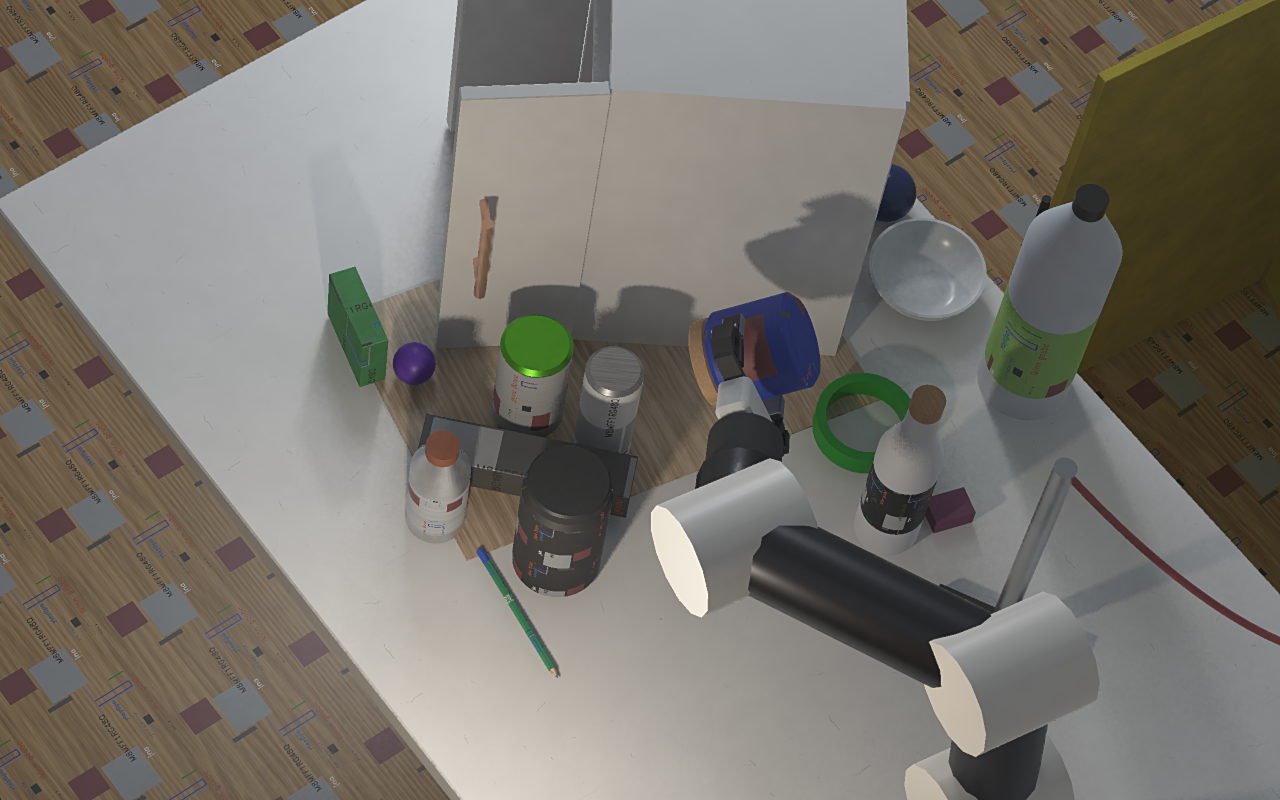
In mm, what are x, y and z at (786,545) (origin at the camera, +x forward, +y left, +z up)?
(2832, -118, -117)

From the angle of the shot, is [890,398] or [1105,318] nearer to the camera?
[890,398]

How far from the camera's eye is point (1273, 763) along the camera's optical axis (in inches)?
123.89

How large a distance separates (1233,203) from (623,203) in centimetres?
137.0

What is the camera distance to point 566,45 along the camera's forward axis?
3.332 meters

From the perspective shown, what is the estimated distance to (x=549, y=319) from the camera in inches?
124.40

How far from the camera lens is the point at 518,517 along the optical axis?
3.093 meters

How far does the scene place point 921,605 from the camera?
2.796 m

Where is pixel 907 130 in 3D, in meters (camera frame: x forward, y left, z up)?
(4.595, -0.350, 0.353)

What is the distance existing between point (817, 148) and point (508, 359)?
1.131 feet

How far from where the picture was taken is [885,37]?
300.6 centimetres

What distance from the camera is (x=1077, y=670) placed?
9.077ft

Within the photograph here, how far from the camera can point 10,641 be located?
409.2cm

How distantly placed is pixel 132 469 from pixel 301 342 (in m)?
1.011

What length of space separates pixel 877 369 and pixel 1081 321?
23.8 centimetres

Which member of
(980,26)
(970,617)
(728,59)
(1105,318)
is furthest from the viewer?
(980,26)

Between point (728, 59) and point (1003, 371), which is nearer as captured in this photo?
point (728, 59)
